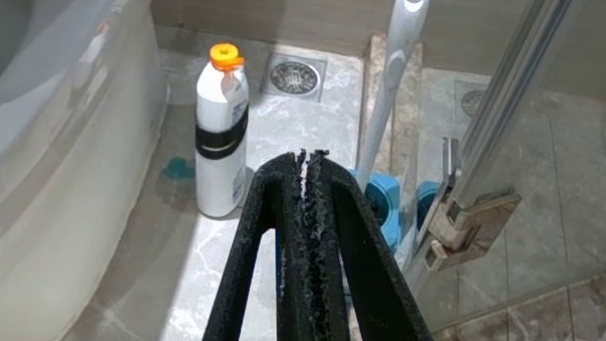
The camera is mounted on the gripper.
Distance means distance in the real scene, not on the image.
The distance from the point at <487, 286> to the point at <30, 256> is 46.7 cm.
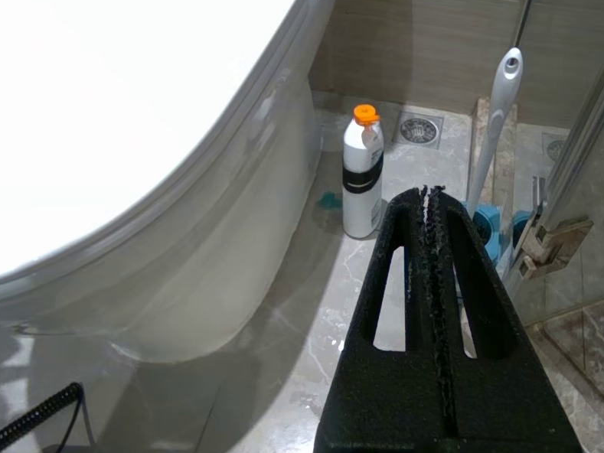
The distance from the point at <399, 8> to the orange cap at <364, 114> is 33.0 cm.
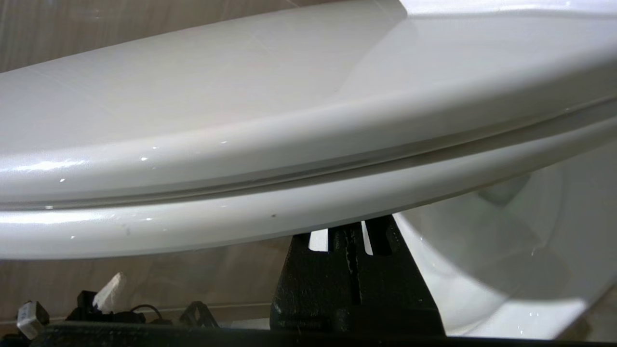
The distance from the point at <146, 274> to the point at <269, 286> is 41.0 cm.
